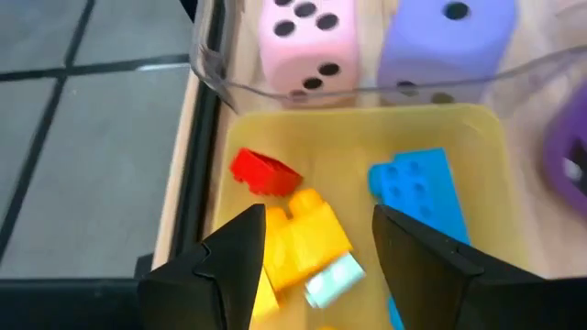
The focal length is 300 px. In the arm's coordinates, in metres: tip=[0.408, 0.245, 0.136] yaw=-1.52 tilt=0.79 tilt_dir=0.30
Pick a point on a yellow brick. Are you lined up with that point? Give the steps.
Yellow brick: pixel (307, 240)
Going straight down, the gripper lands at: (349, 256)
Error right in the image ≈ -0.028 m
Error up in the image ≈ 0.011 m
Image right, in the arm's axes = (cos(yaw), sin(yaw)) = (cos(-1.52), sin(-1.52)) = (0.051, -0.999)
Image up, in the arm's axes = (-sin(yaw), cos(yaw)) = (0.999, 0.051)
Move = error right · image right + error up · image up = -0.028 · (0.051, -0.999) + 0.011 · (0.999, 0.051) = (0.010, 0.029) m
Goal = tip + move = (0.408, 0.245) + (0.010, 0.029) = (0.418, 0.274) m
Distance to move = √(0.010² + 0.029²) = 0.031 m
Lined up (within 0.02 m)? 0.031 ≥ 0.02, so no
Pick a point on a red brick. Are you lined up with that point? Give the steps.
Red brick: pixel (264, 172)
Going straight down, the gripper lands at: (349, 256)
Error right in the image ≈ -0.050 m
Error up in the image ≈ 0.053 m
Image right, in the arm's axes = (cos(yaw), sin(yaw)) = (cos(-1.52), sin(-1.52)) = (0.051, -0.999)
Image up, in the arm's axes = (-sin(yaw), cos(yaw)) = (0.999, 0.051)
Move = error right · image right + error up · image up = -0.050 · (0.051, -0.999) + 0.053 · (0.999, 0.051) = (0.050, 0.053) m
Goal = tip + move = (0.408, 0.245) + (0.050, 0.053) = (0.458, 0.298) m
Distance to move = √(0.050² + 0.053²) = 0.073 m
Lined up (within 0.02 m)? 0.073 ≥ 0.02, so no
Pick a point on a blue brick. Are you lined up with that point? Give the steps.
Blue brick: pixel (422, 187)
Going straight down, the gripper lands at: (349, 256)
Error right in the image ≈ 0.054 m
Error up in the image ≈ 0.043 m
Image right, in the arm's axes = (cos(yaw), sin(yaw)) = (cos(-1.52), sin(-1.52)) = (0.051, -0.999)
Image up, in the arm's axes = (-sin(yaw), cos(yaw)) = (0.999, 0.051)
Move = error right · image right + error up · image up = 0.054 · (0.051, -0.999) + 0.043 · (0.999, 0.051) = (0.046, -0.052) m
Goal = tip + move = (0.408, 0.245) + (0.046, -0.052) = (0.454, 0.193) m
Distance to move = √(0.046² + (-0.052)²) = 0.069 m
Lined up (within 0.02 m)? 0.069 ≥ 0.02, so no
